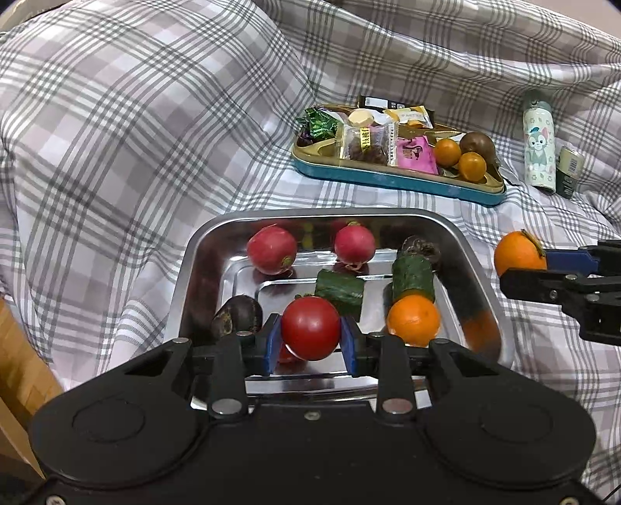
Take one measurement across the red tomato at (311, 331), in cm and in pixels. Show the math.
True size ≈ 3.3 cm
Opposite edges: (311, 296), (311, 360)
Size in pixels = 360 − 296 = 64 px
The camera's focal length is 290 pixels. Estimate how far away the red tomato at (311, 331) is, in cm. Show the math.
Distance = focal length × true size / size in pixels = 290 × 3.3 / 64 = 15.0 cm
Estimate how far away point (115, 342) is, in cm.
16.2
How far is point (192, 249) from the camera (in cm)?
23.1
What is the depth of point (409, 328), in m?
0.190
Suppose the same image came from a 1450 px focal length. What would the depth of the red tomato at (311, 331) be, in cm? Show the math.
Distance = focal length × true size / size in pixels = 1450 × 3.3 / 64 = 74.8 cm
